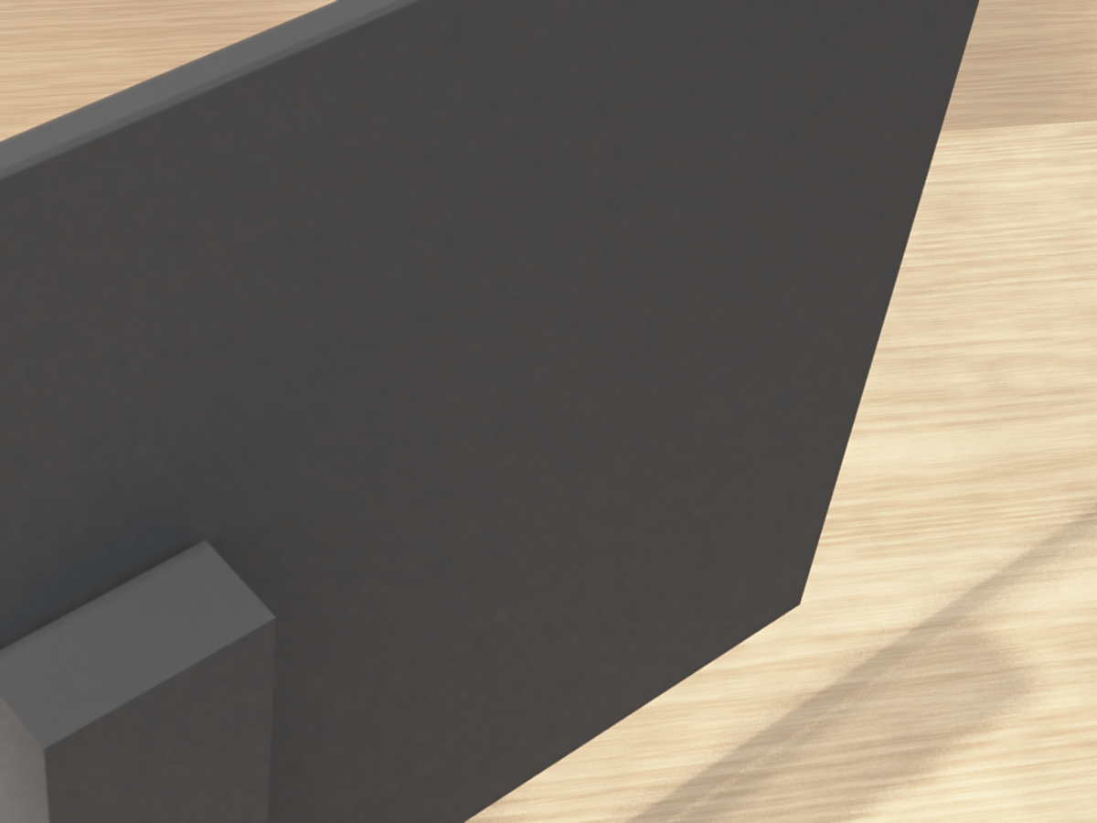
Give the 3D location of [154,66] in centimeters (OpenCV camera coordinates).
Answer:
(-31.8, -27.9, 196.8)

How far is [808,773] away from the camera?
2.714 ft

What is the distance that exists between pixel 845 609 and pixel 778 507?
0.18m

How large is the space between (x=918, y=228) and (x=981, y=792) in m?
0.28

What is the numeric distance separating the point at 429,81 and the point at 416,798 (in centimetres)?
26.3

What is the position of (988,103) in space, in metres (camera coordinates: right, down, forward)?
(0.370, -0.259, 2.051)

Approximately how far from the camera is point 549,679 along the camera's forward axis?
67.4 centimetres

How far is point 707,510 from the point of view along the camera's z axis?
67.2cm

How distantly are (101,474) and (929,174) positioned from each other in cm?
63.4

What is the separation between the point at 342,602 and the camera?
56.8 cm

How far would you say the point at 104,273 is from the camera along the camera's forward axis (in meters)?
0.43

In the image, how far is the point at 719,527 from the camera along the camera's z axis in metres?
0.69

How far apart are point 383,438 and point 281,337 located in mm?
57

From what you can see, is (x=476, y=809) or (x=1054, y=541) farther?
(x=1054, y=541)

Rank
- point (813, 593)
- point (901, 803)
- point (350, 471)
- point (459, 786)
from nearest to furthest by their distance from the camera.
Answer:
point (350, 471) < point (459, 786) < point (901, 803) < point (813, 593)

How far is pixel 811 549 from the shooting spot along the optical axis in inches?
29.16

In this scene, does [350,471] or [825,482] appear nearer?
[350,471]

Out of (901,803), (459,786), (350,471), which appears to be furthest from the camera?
(901,803)

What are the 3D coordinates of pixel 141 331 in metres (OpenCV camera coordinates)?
(-0.076, -0.015, 0.453)

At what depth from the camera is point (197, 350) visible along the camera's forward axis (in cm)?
46.8

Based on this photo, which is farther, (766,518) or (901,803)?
(901,803)

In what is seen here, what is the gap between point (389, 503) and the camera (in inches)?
21.80

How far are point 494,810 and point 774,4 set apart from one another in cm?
35.8
